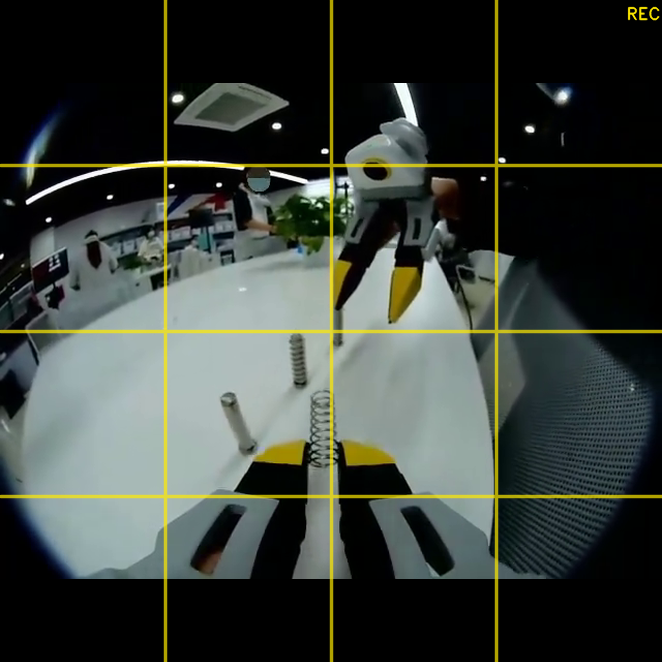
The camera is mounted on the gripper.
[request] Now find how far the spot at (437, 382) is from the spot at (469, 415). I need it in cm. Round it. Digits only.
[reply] 6
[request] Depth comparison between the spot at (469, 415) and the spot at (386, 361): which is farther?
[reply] spot at (386, 361)
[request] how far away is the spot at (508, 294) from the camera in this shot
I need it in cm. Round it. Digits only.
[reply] 24
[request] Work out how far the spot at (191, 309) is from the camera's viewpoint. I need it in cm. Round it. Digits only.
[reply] 49
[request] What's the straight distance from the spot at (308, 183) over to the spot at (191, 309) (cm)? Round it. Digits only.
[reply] 567
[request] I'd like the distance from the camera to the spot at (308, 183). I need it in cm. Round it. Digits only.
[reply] 459
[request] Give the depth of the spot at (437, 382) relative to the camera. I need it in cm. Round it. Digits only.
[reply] 22
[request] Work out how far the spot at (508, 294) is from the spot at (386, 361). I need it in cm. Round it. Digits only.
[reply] 22
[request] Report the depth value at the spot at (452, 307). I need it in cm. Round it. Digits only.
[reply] 44
